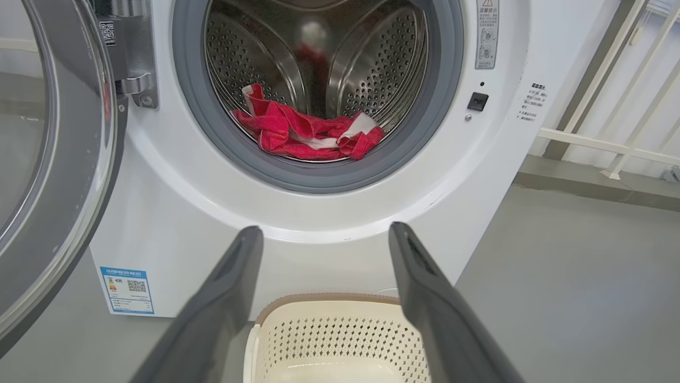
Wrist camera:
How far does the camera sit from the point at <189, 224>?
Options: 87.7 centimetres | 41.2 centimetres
41.2 centimetres
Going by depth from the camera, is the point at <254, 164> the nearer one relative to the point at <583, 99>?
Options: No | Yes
Yes
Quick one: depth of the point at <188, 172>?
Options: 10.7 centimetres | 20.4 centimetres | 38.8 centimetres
38.8 centimetres
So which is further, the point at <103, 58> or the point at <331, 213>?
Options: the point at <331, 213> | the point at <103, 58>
the point at <331, 213>
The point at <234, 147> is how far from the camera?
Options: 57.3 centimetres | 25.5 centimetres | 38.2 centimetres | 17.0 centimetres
38.2 centimetres
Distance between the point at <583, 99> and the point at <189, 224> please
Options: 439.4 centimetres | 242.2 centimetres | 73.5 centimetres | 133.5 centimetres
133.5 centimetres
